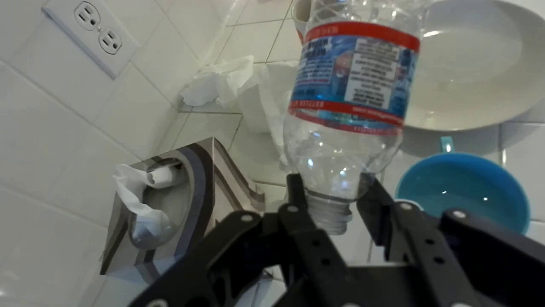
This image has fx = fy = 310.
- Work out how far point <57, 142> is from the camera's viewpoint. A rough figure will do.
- 15 inches
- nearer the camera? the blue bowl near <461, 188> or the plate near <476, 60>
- the blue bowl
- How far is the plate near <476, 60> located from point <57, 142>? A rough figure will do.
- 20 inches
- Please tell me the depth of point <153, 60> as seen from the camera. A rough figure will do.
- 19 inches
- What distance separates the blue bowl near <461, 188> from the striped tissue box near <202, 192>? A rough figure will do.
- 10 inches
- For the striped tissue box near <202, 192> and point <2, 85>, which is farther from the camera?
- point <2, 85>
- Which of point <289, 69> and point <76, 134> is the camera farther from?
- point <289, 69>
